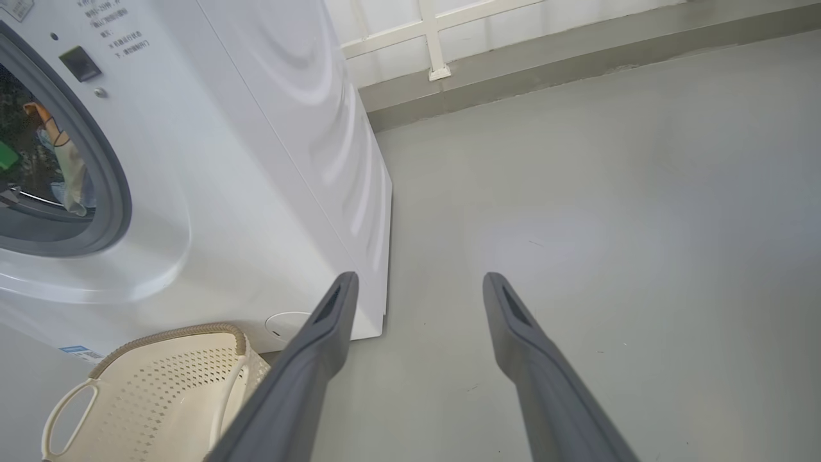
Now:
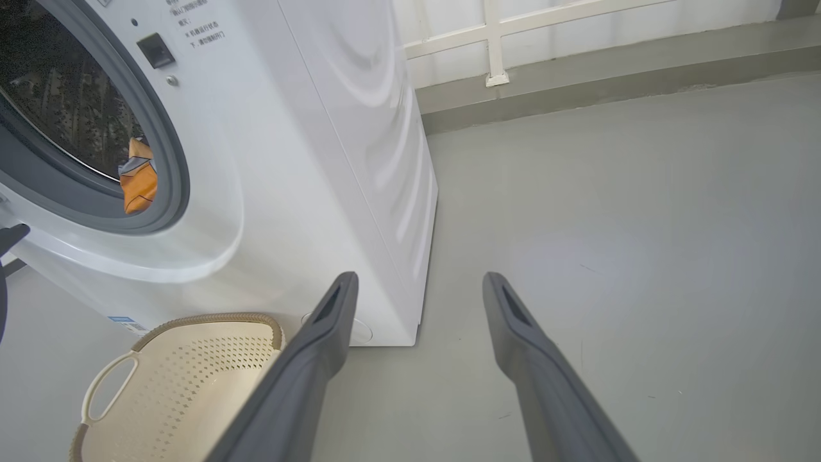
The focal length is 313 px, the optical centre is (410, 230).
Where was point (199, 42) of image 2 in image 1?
[124, 52]
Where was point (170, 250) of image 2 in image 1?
[117, 269]
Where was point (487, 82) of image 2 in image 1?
[430, 76]
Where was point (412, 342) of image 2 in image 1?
[378, 333]
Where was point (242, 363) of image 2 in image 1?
[210, 377]
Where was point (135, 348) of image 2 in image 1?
[92, 375]
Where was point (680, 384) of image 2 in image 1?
[619, 334]
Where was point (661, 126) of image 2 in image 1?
[591, 106]
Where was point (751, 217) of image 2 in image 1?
[671, 181]
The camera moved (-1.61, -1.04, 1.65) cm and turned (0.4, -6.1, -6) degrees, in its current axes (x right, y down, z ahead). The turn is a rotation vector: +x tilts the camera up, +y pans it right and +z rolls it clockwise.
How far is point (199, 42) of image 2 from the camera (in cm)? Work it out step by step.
In image 1: (124, 52)
Lens distortion: too large to triangulate
Depth: about 20.0 cm
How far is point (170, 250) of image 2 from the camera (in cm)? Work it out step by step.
In image 1: (117, 269)
Lens distortion: too large to triangulate
Depth: about 39.7 cm
